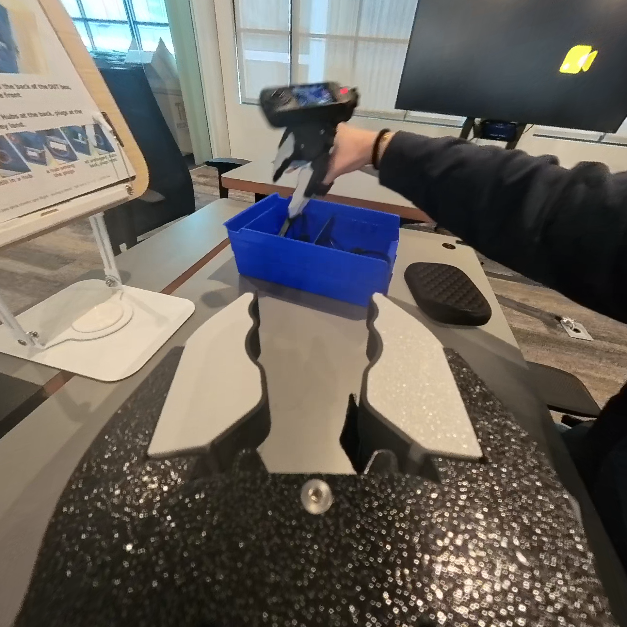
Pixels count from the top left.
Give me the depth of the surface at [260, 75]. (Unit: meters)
3.436 m
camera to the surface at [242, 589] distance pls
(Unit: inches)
1.5 in
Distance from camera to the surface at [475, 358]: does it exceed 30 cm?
yes
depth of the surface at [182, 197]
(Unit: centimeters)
124.5 cm
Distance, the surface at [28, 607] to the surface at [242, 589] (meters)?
0.034 m
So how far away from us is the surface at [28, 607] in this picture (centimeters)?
4.1 cm
